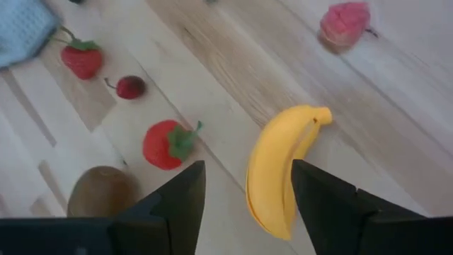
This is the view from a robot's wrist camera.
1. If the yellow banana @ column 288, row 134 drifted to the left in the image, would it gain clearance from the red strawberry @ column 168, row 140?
no
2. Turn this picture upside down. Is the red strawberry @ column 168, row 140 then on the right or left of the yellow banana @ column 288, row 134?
right
